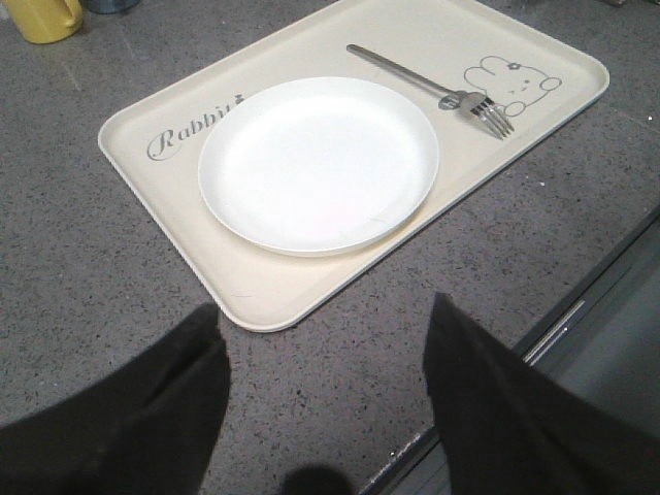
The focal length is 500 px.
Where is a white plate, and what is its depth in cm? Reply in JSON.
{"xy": [320, 164], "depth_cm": 40.0}
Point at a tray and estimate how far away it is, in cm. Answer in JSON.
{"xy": [461, 43], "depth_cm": 48.2}
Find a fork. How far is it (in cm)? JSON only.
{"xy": [475, 102], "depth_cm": 41.3}
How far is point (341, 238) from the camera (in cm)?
35.4
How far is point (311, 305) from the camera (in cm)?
32.0
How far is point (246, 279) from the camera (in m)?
0.344
